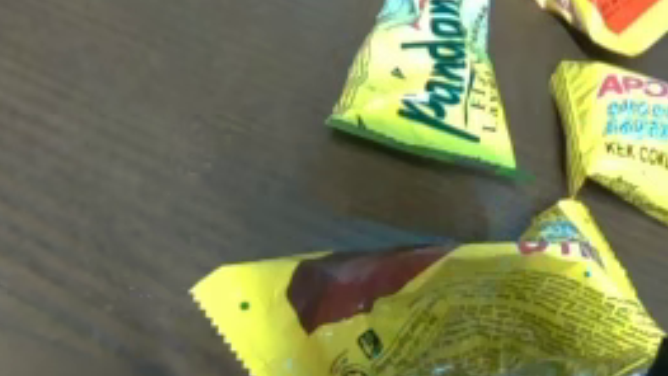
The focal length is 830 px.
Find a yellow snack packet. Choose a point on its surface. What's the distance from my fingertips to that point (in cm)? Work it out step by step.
Where the fingertips would meet: pixel (249, 375), depth ~ 9.5 cm
Yellow snack packet: pixel (435, 349), depth ~ 18.1 cm
Ahead = object depth - fingertip depth = 18.1 - 9.5 = 8.6 cm
Right of the fingertips ~ 4.0 cm
Down from the fingertips ~ 2.5 cm
Total distance = sqrt(ahead**2 + right**2 + down**2) = sqrt(8.6**2 + 4.0**2 + 2.5**2) = 9.8 cm
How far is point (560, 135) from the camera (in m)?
0.263
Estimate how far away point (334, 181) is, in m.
0.242
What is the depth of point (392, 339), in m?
0.180
